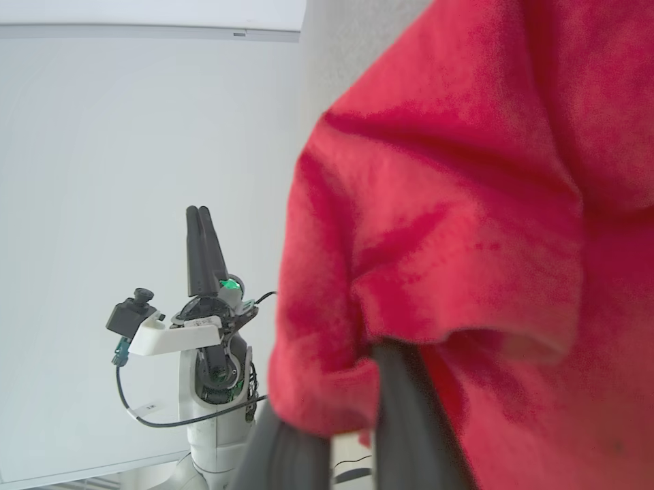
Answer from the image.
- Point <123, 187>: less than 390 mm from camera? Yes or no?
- no
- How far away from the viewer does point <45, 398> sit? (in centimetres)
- 84.8 cm
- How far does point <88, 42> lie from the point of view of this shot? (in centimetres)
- 80.0 cm
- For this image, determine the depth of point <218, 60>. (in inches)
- 35.6 in
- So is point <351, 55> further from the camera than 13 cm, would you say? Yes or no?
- yes
